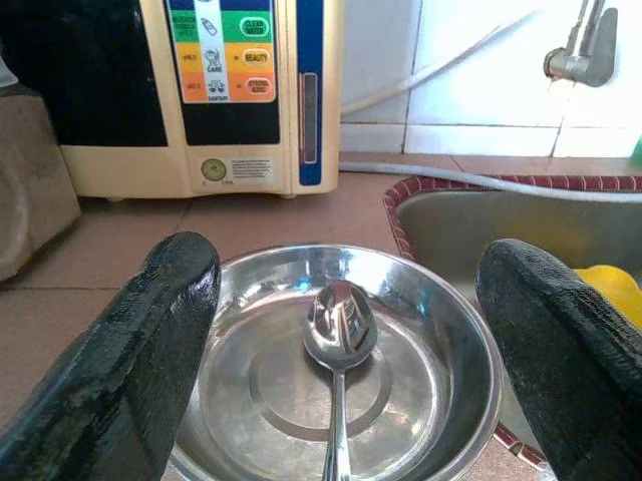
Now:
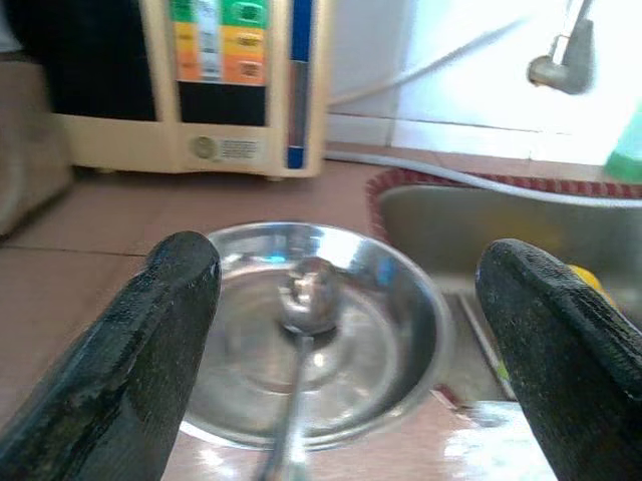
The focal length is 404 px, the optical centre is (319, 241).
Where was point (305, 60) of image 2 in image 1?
[313, 72]
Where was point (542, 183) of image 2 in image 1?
[567, 181]
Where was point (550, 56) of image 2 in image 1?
[567, 48]
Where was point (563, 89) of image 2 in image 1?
[584, 81]
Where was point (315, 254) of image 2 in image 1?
[341, 278]
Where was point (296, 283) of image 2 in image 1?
[323, 311]
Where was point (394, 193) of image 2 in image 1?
[413, 203]
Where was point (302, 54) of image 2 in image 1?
[310, 65]
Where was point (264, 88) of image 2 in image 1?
[272, 104]
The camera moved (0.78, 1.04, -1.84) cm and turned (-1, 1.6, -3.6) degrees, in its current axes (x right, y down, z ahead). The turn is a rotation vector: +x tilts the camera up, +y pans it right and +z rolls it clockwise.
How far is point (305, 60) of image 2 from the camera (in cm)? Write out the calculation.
Match in image 1: (313, 72)
Lens distortion: small
With the camera's turn undone = (313, 72) rotated by (1, -1.6, 3.6) degrees = (313, 63)
Parallax in x = 313 - 305 = 8 px, too small to triangulate
Estimated depth ≈ 31.1 cm
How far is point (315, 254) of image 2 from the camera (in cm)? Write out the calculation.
Match in image 1: (341, 278)
Lens distortion: small
With the camera's turn undone = (341, 278) rotated by (1, -1.6, 3.6) degrees = (328, 272)
Parallax in y = 272 - 254 = 18 px
Pixels from centre = 272 - 241 = 31 px
Depth = (focal length * move down - pixels from centre * move ahead) / parallax = (404 * 1.04 - 31 * (-1.84)) / 18 = (420.16 - (-57.04)) / 18 = 477.2 / 18 = 26.5 cm
